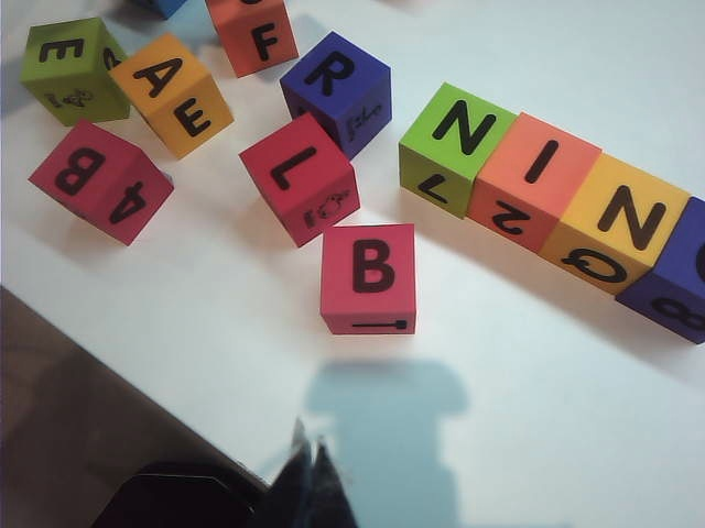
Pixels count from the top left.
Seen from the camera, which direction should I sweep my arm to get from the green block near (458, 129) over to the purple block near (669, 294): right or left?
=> Right
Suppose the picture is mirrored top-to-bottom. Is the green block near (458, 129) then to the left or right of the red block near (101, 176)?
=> Right
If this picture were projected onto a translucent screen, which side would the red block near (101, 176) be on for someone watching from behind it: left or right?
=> Right
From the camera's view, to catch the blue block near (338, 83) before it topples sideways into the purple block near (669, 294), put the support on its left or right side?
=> Right
